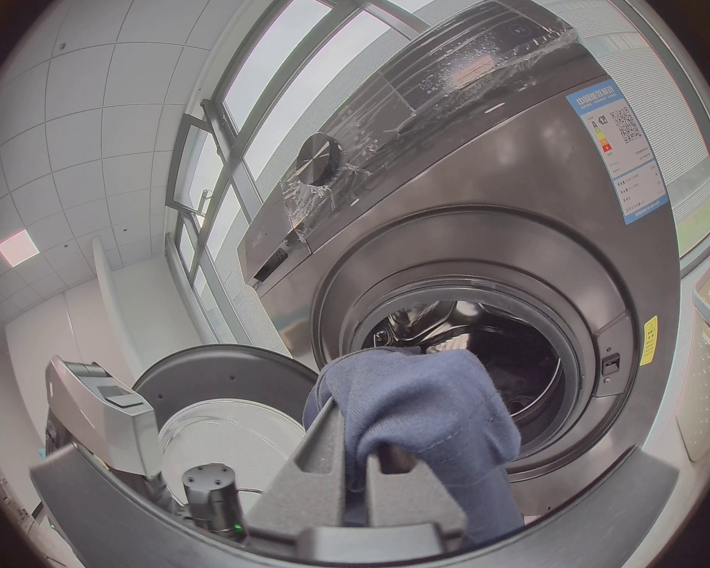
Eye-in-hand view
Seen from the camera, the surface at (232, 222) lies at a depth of 173.6 cm.
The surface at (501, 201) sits 13.6 cm from the camera.
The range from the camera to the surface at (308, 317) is 32.2 cm.
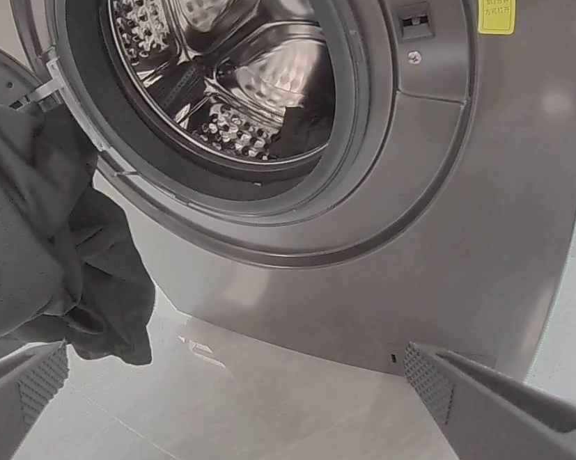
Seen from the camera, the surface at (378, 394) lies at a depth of 50.2 cm.
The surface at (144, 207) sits 45.7 cm from the camera.
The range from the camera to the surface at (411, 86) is 21.1 cm.
